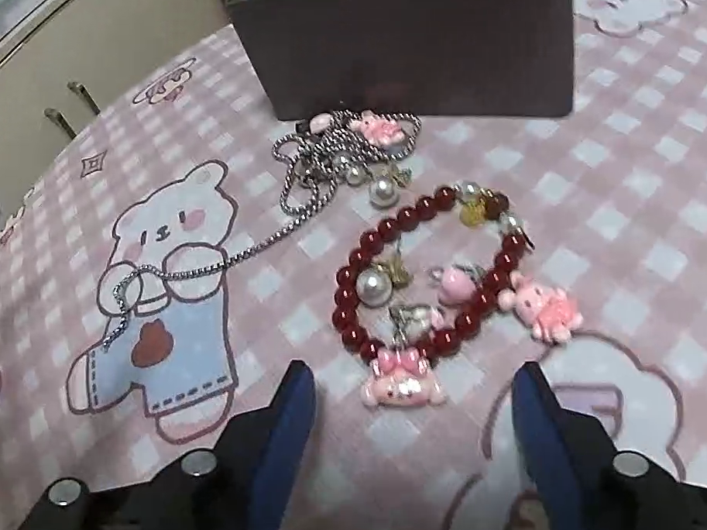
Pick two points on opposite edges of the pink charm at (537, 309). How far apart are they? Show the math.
True size ≈ 1.4 cm
Opposite edges: (525, 324), (557, 287)
Apparent size = √((557 − 525)² + (324 − 287)²) = 49 px
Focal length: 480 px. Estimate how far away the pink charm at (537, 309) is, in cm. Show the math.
Depth = focal length × true size ÷ apparent size = 480 × 1.4 ÷ 49 = 13.7 cm
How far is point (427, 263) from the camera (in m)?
0.157
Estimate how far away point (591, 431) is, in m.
0.086
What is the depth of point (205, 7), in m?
0.905
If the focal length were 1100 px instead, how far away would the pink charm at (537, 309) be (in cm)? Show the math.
Depth = focal length × true size ÷ apparent size = 1100 × 1.4 ÷ 49 = 31.4 cm
